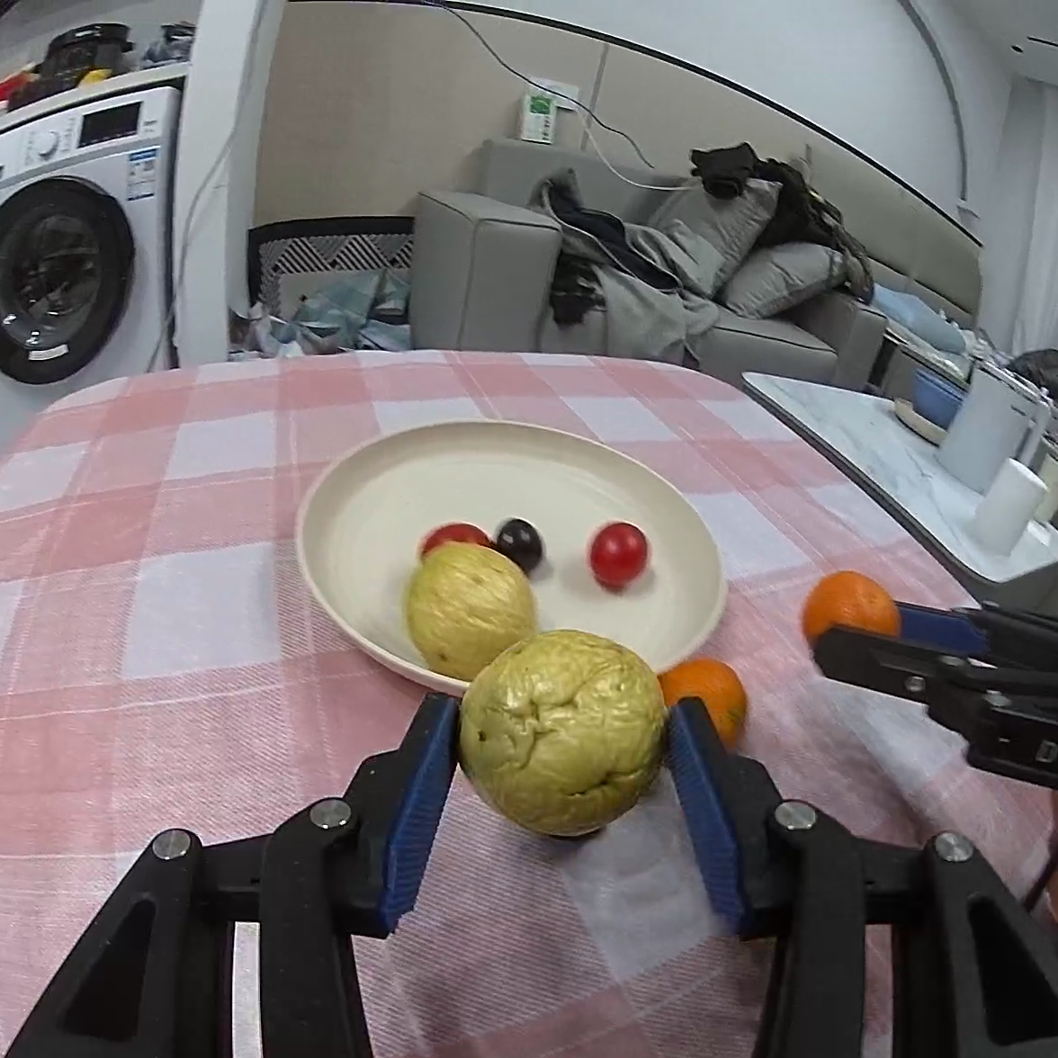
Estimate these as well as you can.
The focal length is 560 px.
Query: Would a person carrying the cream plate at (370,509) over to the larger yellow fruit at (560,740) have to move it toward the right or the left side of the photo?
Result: Right.
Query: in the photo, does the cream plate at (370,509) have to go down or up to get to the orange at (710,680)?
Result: Down.
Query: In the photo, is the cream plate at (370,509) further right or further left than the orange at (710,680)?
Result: Left.
